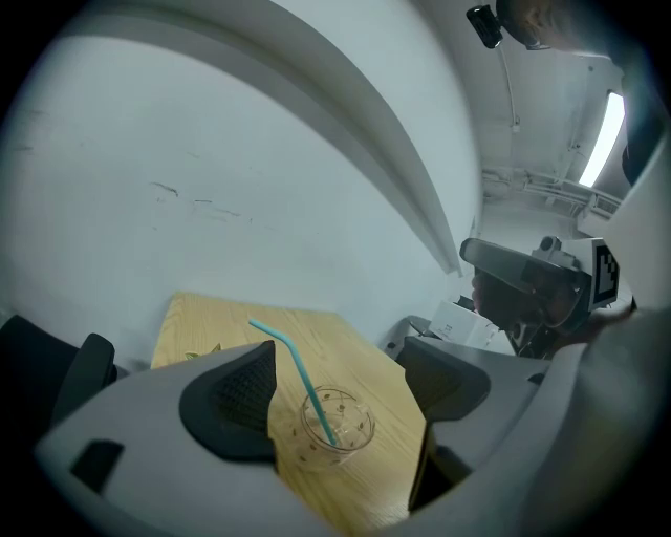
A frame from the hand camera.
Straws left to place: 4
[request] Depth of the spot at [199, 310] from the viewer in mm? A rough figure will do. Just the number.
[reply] 318
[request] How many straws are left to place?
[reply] 4 straws
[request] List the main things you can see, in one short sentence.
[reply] I can see a clear cup, a blue-green straw, a wooden table, gripper jaws, a black chair, a white wall and a ceiling light.
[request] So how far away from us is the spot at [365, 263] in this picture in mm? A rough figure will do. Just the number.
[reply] 769
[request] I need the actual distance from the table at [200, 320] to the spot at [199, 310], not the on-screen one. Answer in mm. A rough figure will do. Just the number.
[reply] 38
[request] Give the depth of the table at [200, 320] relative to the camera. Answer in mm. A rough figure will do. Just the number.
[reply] 295
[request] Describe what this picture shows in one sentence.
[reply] A wide-angle view from a gripper shows its two dark jaws around a clear cup with a blue-green straw on a light wooden table, with a white wall behind and another gripper-like device on the right.
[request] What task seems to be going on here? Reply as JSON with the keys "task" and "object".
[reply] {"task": "handling a straw in a cup with a gripper", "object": "blue-green straw"}
